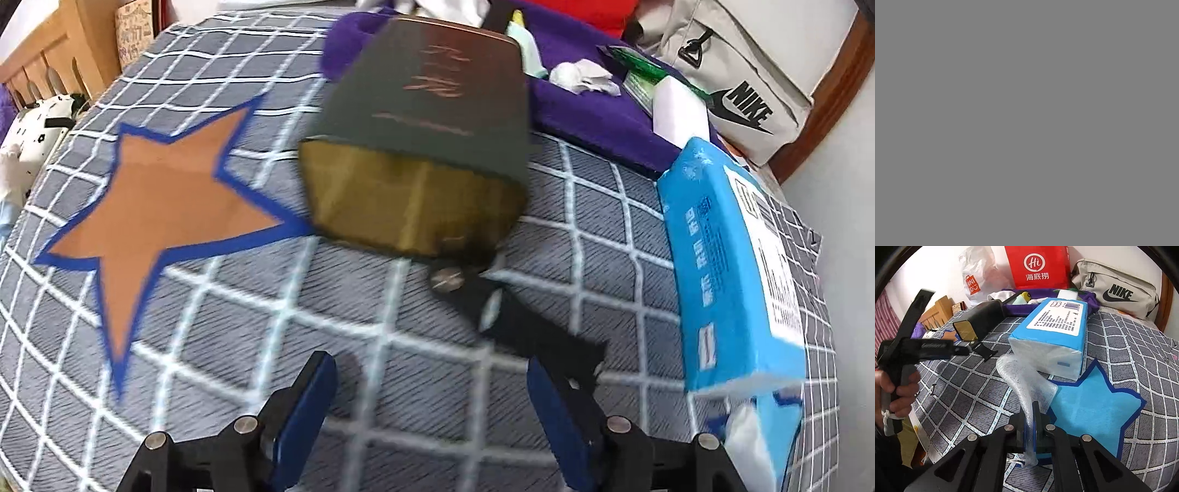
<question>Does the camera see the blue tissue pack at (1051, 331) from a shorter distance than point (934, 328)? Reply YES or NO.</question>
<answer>YES</answer>
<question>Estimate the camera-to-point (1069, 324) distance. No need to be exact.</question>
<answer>13 centimetres</answer>
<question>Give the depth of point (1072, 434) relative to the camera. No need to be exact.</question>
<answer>10 centimetres</answer>
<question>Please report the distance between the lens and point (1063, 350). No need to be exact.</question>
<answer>11 centimetres</answer>
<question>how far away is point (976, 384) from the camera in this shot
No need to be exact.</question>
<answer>17 centimetres</answer>
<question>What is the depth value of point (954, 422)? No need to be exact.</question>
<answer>13 centimetres</answer>
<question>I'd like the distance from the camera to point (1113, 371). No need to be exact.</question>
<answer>14 centimetres</answer>
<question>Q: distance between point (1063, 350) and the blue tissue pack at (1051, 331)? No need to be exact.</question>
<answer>3 centimetres</answer>
